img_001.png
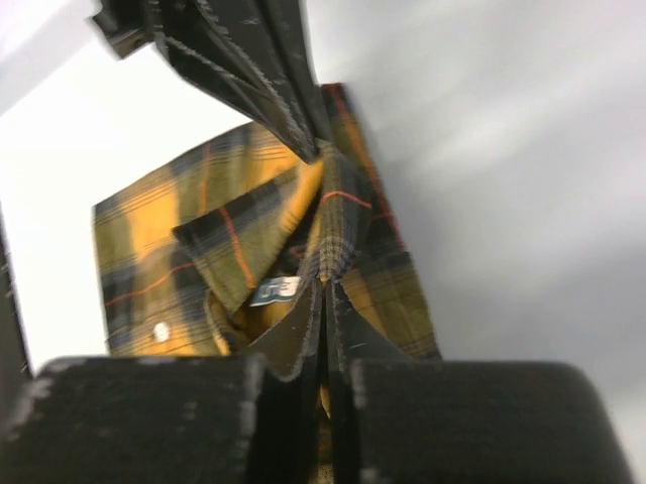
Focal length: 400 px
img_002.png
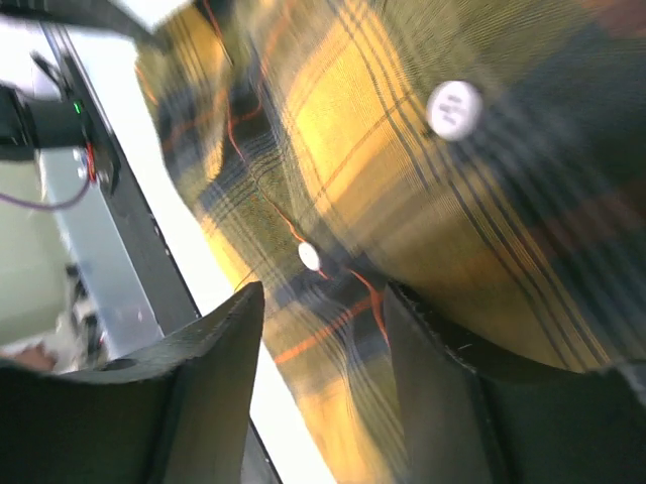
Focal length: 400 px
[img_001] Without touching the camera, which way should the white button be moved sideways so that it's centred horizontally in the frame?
right
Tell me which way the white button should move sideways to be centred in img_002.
left
